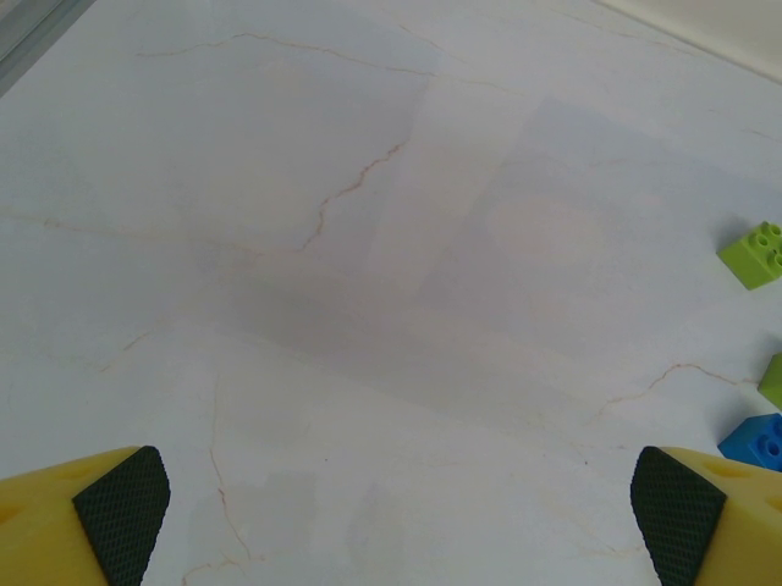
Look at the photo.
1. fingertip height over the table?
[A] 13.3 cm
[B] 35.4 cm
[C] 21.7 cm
[A]
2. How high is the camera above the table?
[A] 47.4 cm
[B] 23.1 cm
[B]
